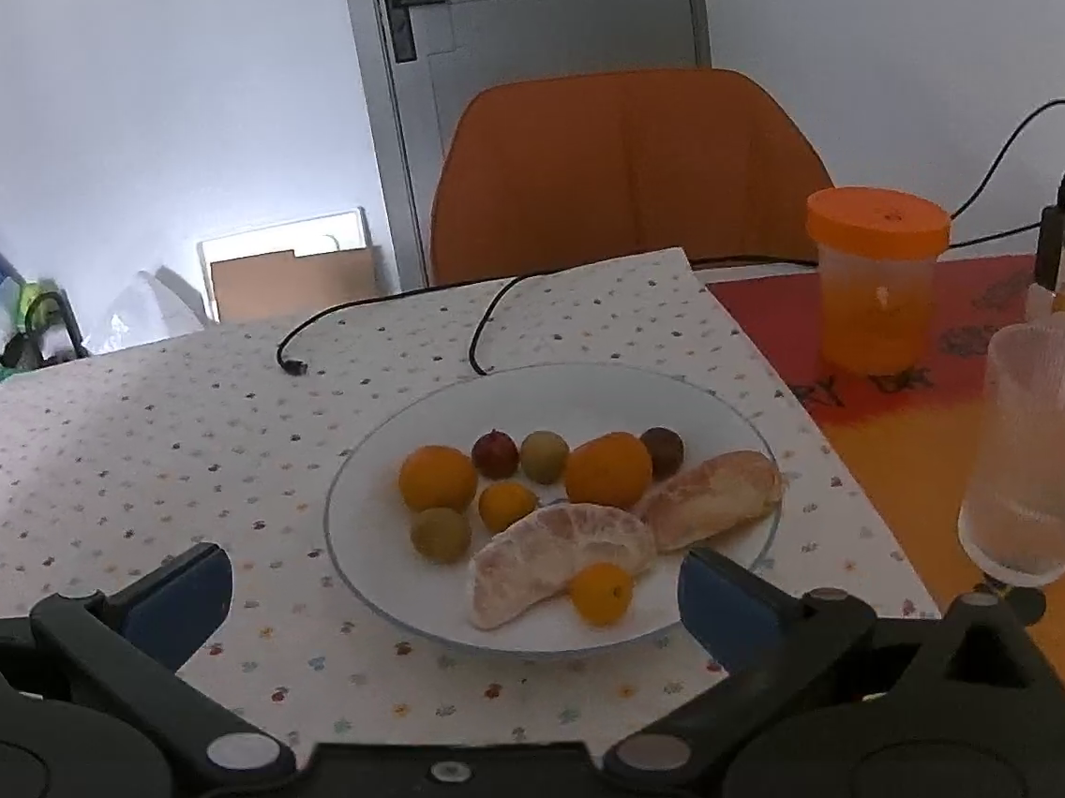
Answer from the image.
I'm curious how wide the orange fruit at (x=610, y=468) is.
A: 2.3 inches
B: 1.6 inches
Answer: B: 1.6 inches
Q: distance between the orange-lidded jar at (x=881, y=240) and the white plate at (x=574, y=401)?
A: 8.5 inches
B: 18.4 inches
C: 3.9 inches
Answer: A: 8.5 inches
